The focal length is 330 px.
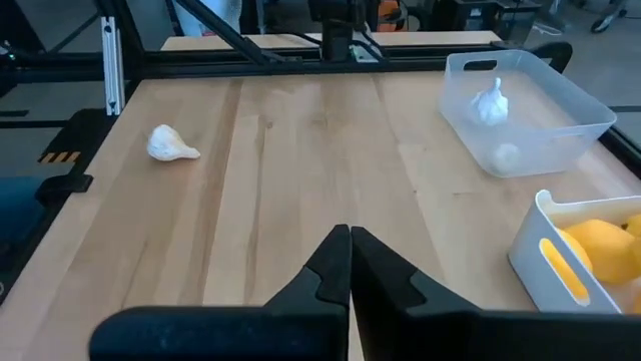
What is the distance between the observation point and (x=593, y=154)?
453mm

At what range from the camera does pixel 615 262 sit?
0.29 m

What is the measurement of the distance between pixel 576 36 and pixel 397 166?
3333 mm

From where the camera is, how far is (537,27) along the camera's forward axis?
287.6 centimetres

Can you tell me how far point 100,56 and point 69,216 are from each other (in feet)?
1.25

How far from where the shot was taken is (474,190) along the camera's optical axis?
1.328ft

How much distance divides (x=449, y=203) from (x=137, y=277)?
0.35 m

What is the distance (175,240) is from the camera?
1.140 feet

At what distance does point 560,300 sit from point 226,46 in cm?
65.6

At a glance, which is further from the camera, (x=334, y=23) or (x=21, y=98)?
(x=21, y=98)

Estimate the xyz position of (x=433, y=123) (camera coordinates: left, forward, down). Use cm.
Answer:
(-16.9, 50.0, -9.0)

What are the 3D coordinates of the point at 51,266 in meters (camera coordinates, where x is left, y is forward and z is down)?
(0.273, 0.324, 0.084)

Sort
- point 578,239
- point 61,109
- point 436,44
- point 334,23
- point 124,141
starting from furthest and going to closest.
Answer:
point 61,109 > point 436,44 > point 334,23 > point 124,141 > point 578,239

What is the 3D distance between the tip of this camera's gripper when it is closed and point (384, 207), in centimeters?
28.1

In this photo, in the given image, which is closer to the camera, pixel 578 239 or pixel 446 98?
pixel 578 239

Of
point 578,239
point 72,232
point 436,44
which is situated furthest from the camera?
point 436,44

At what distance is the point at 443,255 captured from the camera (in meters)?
0.34

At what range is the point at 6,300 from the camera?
11.77 inches

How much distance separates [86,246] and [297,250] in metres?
0.22

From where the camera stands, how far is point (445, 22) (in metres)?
1.95

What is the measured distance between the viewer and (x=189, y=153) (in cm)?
42.8

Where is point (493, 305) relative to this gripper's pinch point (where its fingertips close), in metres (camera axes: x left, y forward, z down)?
(-0.148, 0.193, 0.096)

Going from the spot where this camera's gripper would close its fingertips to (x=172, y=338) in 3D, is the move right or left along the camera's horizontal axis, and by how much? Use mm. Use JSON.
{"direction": "left", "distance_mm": 27}

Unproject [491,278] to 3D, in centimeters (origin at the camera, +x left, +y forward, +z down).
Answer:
(-16.7, 32.1, 9.5)

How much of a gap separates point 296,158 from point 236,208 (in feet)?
0.36

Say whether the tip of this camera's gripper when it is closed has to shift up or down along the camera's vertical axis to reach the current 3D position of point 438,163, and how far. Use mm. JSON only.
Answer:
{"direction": "up", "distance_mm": 43}

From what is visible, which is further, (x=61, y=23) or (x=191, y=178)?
(x=61, y=23)
